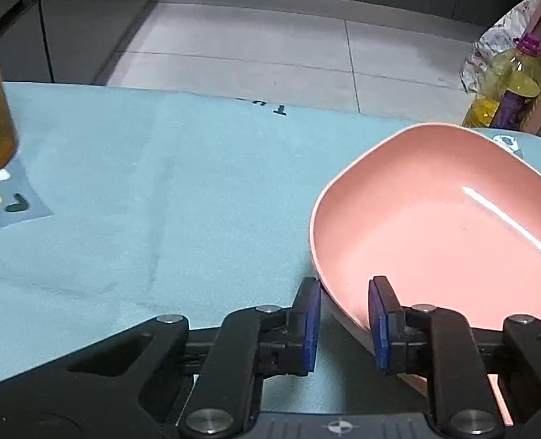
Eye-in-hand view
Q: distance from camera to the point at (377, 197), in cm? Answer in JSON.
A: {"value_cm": 21.3}
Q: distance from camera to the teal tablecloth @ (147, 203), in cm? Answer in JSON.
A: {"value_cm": 24.8}
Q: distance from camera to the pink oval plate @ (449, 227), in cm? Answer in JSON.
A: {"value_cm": 21.6}
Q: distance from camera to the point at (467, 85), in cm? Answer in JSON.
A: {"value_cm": 129.0}
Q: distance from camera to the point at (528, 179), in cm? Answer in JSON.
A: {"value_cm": 20.7}
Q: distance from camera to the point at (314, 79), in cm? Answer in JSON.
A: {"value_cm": 124.5}
